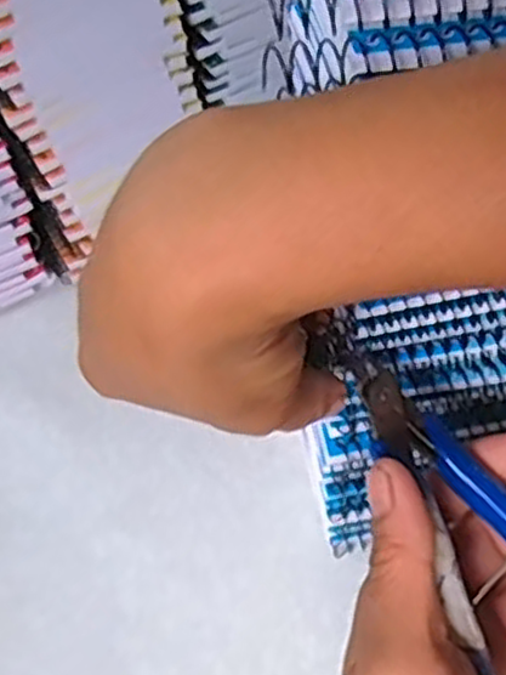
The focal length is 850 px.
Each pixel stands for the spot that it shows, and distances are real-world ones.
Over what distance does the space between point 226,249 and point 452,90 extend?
54 millimetres

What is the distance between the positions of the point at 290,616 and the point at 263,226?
0.270 metres

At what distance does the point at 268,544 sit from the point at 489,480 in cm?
16.0

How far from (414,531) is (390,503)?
0.010m

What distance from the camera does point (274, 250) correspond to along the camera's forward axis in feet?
0.525

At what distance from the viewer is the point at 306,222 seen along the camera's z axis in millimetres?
158

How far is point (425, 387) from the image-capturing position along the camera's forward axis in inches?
12.32

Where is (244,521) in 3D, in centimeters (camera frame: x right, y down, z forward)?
(-0.3, 8.5, 41.2)

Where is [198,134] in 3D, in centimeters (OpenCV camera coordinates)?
(-1.1, -4.3, 17.6)

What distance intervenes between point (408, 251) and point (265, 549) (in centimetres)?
27.2

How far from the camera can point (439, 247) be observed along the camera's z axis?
15.9 centimetres

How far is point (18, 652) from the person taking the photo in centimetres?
39.4

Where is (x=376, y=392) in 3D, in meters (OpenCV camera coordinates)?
(0.040, 0.017, 0.272)

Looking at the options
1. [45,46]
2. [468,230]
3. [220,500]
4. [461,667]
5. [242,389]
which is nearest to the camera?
[468,230]

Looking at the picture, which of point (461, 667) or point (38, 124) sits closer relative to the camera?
point (461, 667)

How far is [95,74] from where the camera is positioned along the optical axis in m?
0.405

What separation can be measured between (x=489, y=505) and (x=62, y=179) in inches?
11.20

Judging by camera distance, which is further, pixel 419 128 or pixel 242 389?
pixel 242 389

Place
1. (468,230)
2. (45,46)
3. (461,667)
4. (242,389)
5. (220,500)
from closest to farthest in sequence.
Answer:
1. (468,230)
2. (242,389)
3. (461,667)
4. (45,46)
5. (220,500)

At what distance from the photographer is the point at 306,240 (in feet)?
0.521

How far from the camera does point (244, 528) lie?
0.411m

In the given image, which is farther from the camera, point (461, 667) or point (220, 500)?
point (220, 500)

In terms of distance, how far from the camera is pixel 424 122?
0.514 feet
